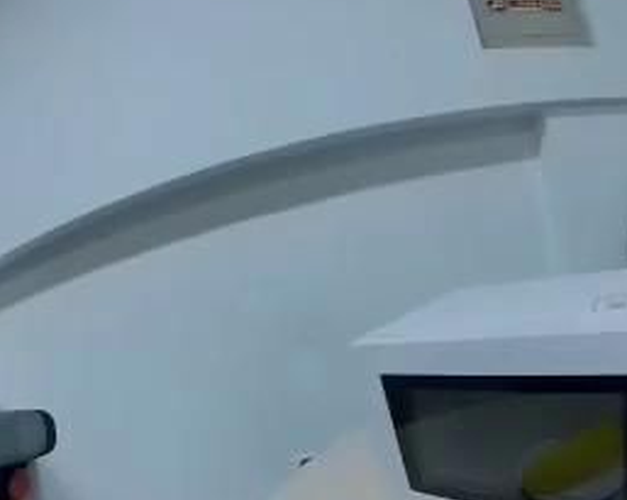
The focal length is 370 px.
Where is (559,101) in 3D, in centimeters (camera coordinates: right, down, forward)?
(77.8, -54.0, 104.9)

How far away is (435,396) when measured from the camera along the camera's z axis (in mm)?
336

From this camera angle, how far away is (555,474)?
246 millimetres

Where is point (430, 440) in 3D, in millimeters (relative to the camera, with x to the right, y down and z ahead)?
(123, 206, 349)

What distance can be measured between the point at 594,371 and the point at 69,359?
67.99 inches

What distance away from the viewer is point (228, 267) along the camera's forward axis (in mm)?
1315

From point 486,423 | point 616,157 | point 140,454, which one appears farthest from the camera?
point 140,454

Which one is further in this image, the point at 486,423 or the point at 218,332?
the point at 218,332

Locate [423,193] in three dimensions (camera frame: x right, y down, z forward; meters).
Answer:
(0.366, -0.201, 1.236)

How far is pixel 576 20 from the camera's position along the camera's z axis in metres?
1.048

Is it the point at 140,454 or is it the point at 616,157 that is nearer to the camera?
the point at 616,157

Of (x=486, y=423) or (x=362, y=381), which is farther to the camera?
(x=362, y=381)

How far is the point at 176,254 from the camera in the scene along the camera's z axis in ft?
4.402

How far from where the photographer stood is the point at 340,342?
1.255 metres

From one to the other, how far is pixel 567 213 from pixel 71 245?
1.831 metres

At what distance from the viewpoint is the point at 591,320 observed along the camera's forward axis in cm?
23.7

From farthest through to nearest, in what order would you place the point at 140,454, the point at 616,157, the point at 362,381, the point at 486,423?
the point at 140,454
the point at 616,157
the point at 362,381
the point at 486,423

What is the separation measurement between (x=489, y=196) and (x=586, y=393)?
1.101m

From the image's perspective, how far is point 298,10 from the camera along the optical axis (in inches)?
45.33

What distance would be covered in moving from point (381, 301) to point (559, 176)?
0.767m

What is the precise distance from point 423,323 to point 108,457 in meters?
1.589

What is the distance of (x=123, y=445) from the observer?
1.359m

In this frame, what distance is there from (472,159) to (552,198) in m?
0.322
